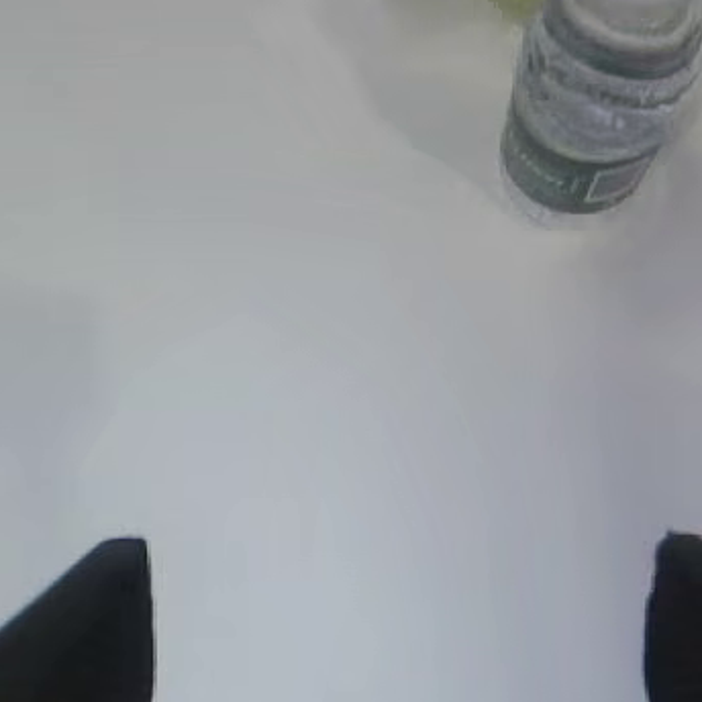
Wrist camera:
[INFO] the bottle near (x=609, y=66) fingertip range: 0.233 metres
